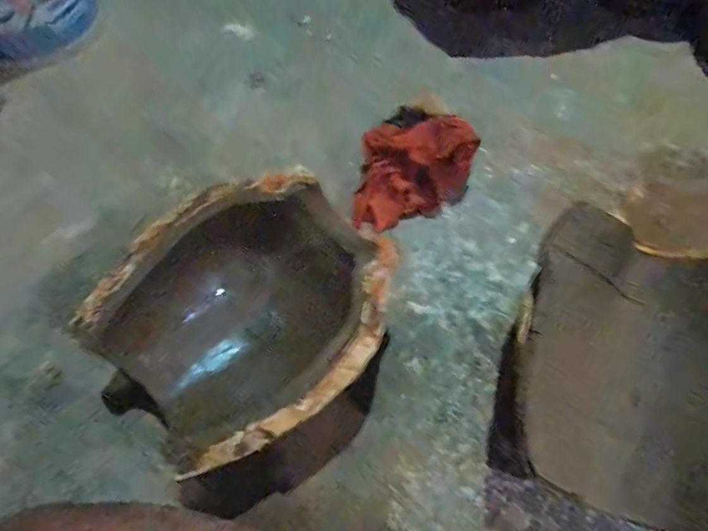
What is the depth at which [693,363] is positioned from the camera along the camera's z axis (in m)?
0.504

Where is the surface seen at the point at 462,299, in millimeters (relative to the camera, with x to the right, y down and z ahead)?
(166, 52, 624)

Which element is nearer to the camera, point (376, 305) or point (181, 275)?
point (376, 305)

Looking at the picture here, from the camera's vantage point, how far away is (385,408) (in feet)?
1.817

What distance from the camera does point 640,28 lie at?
0.862 meters

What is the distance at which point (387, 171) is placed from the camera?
64.5cm

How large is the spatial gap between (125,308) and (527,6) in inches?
36.33

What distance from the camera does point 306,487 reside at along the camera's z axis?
0.511 meters

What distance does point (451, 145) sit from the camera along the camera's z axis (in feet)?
1.968

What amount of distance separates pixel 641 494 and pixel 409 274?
402 mm

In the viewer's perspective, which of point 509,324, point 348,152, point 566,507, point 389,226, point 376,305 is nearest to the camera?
point 376,305

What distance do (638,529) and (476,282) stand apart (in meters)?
0.359

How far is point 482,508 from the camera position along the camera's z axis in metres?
0.505

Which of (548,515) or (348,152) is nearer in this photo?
(548,515)

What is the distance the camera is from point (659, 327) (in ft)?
1.737

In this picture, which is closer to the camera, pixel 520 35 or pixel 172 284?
pixel 172 284

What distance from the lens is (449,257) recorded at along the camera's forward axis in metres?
0.647

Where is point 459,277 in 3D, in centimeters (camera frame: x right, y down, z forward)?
(16.5, 1.8, 63.7)

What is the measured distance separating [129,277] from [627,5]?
105.5cm

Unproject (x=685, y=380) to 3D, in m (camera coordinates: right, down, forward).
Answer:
(0.414, 0.144, 0.508)

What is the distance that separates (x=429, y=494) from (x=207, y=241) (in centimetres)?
42.9

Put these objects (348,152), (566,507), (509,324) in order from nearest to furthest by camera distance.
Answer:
(566,507), (509,324), (348,152)

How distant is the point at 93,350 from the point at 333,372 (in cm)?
29.2
